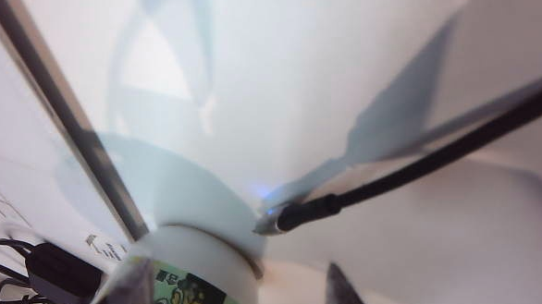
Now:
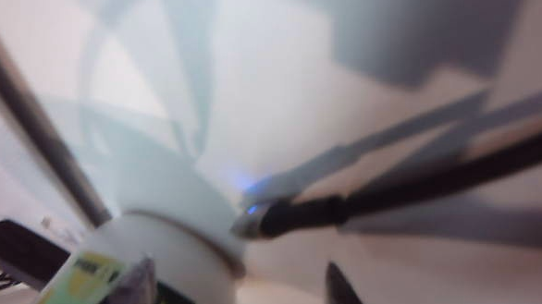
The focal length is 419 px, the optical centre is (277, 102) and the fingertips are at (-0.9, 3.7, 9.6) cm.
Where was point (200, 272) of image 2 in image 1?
[227, 269]
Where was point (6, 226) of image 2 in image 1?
[45, 248]
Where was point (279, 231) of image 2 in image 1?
[291, 226]
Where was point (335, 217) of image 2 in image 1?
[331, 209]
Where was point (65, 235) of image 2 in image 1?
[106, 251]
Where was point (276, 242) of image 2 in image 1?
[290, 234]
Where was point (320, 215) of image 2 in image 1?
[320, 209]
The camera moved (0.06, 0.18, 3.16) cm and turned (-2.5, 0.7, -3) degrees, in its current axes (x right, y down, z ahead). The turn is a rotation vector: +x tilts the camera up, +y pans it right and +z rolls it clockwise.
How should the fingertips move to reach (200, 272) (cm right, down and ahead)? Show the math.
In image 1: (227, 269)
Lens distortion: small
With the camera's turn undone = (227, 269) rotated by (2.5, -0.7, 3) degrees = (215, 246)
Parallax in y = 246 − 272 = -26 px
Pixels from centre = 246 − 102 = 144 px
Depth = (focal length × move down − pixels from centre × move ahead) ÷ parallax = (419 × 0.18 − 144 × 3.16) ÷ (-26) = (75.42 − 455.04) ÷ (-26) = -379.62 ÷ (-26) = 14.6 cm
Right of the camera = (x − centre x) × depth ÷ focal length = (200 − 277) × 14.6 ÷ 419 = -2.7 cm
Down from the camera = (y − centre y) × depth ÷ focal length = (272 − 102) × 14.6 ÷ 419 = 5.9 cm
Offset = (right, down, depth) − fingertips = (-2.7, 5.9, 14.6) − (-0.9, 3.7, 9.6) = (-1.8, 2.2, 5.0) cm
Between the fingers? no
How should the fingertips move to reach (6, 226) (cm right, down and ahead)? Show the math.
In image 1: (45, 248)
Lens distortion: small
With the camera's turn undone = (45, 248) rotated by (2.5, -0.7, 3) degrees = (35, 216)
Parallax in x = 35 − 6 = 29 px
Pixels from centre = 35 − 277 = -242 px
Depth = (focal length × move right − pixels from centre × move ahead) ÷ parallax = (419 × 0.06 − (-242) × 3.16) ÷ 29 = (25.14 − (-764.72)) ÷ 29 = 789.86 ÷ 29 = 27.2 cm
Right of the camera = (x − centre x) × depth ÷ focal length = (6 − 277) × 27.2 ÷ 419 = -17.6 cm
Down from the camera = (y − centre y) × depth ÷ focal length = (226 − 102) × 27.2 ÷ 419 = 8.0 cm
Offset = (right, down, depth) − fingertips = (-17.6, 8.0, 27.2) − (-0.9, 3.7, 9.6) = (-16.7, 4.3, 17.6) cm
Between the fingers? no
